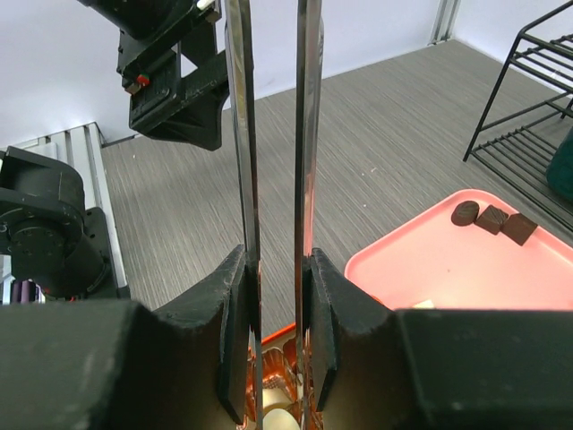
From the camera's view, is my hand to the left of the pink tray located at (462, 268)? Yes
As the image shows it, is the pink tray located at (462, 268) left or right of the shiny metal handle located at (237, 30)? Right
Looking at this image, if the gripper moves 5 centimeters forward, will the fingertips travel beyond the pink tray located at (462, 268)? No
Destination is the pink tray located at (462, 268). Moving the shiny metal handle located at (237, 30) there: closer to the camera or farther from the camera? Farther
